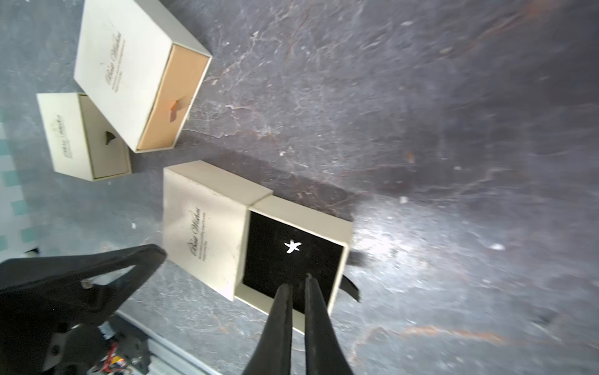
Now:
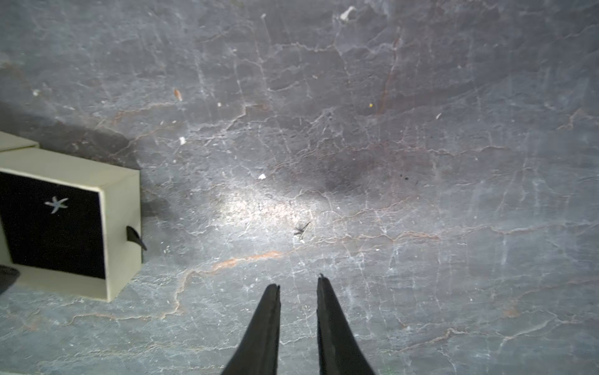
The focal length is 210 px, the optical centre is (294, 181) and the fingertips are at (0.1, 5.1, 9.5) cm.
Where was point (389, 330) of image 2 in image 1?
out of view
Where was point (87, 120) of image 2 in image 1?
[316, 176]
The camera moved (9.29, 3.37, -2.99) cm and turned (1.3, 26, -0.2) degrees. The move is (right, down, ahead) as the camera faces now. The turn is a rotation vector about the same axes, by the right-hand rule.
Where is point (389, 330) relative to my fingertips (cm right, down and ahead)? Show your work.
Match in image 1: out of view, so can't triangulate
Estimated depth ≈ 17.4 cm
Right of the camera ≈ 7.9 cm
Down from the camera ≈ 11.5 cm
Offset = (right, down, depth) - fingertips = (7.9, 11.5, 17.4) - (0.1, 5.1, 9.5) = (7.8, 6.4, 7.9) cm
Between the fingers? no
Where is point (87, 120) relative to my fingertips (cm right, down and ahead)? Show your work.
Match in image 1: (316, 176)
Lens distortion: small
With the camera's turn undone = (316, 176) rotated by (-1.3, -26, 0.2) degrees = (217, 181)
Disparity in x = 217 - 87 = 130 px
Pixels from centre = 217 - 294 = -77 px
Depth = (focal length × move right - pixels from centre × move ahead) / disparity = (210 × 9.29 - (-77) × (-2.99)) / 130 = (1950.9 - 230.23) / 130 = 1720.67 / 130 = 13.2 cm
Right of the camera ≈ -13.1 cm
Down from the camera ≈ -3.6 cm
Offset = (right, down, depth) - fingertips = (-13.1, -3.6, 13.2) - (0.1, 5.1, 9.5) = (-13.2, -8.7, 3.7) cm
Between the fingers? no
